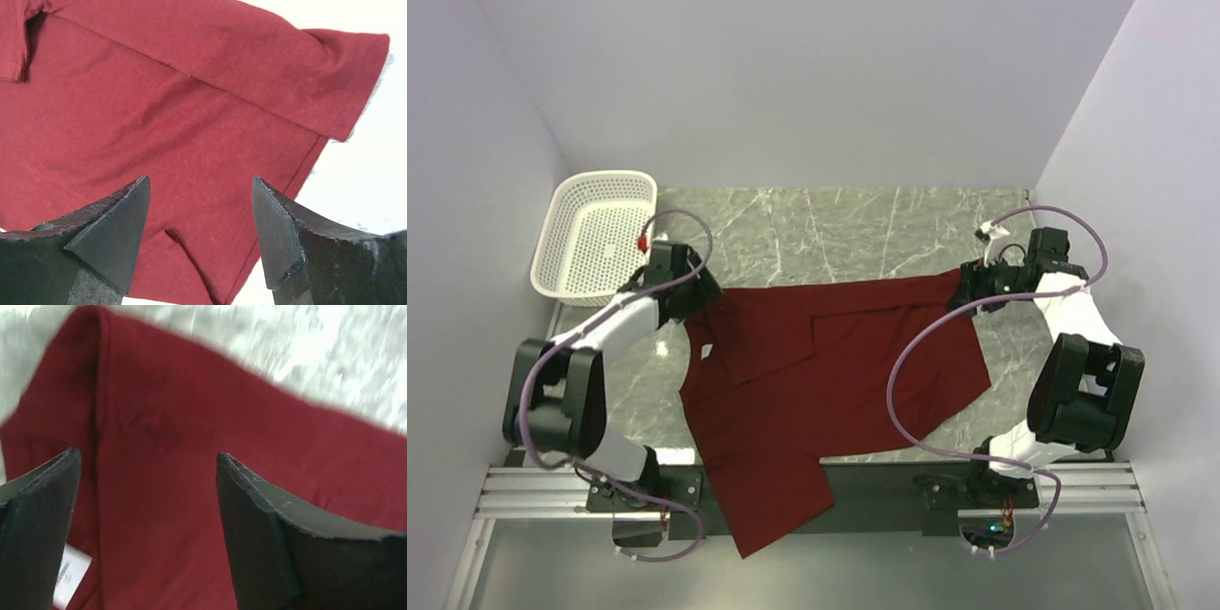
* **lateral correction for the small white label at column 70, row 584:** 4.9 cm left
